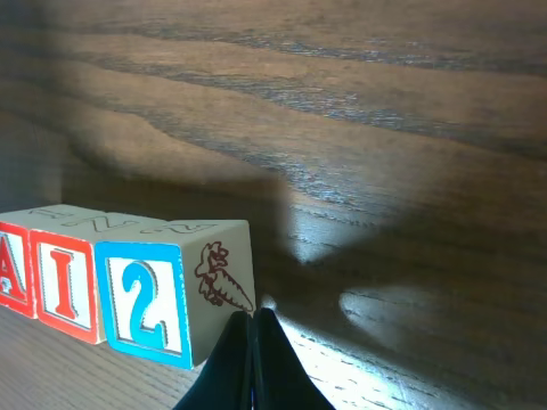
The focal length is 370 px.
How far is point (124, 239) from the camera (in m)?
0.091
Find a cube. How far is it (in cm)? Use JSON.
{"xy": [62, 243], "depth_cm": 10.1}
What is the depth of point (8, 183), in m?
0.169
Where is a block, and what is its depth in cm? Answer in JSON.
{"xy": [176, 273], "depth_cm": 8.1}
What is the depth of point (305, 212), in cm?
9.6
